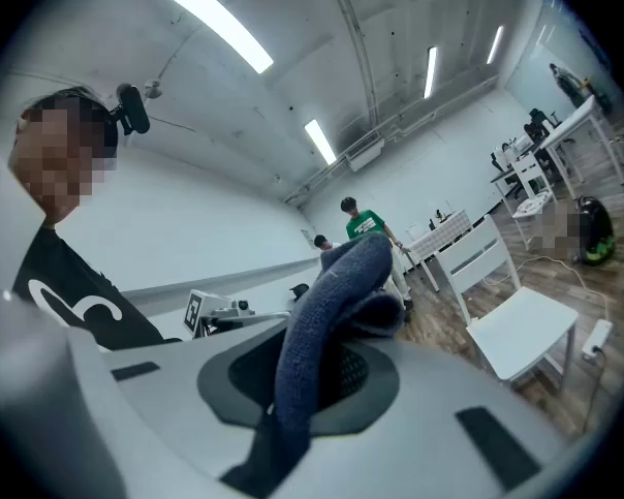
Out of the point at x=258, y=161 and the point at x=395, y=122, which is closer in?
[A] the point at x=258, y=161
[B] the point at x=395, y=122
[A] the point at x=258, y=161
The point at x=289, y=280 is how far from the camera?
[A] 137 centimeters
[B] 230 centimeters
[B] 230 centimeters
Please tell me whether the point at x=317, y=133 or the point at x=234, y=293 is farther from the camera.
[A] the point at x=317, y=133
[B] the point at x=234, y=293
[A] the point at x=317, y=133
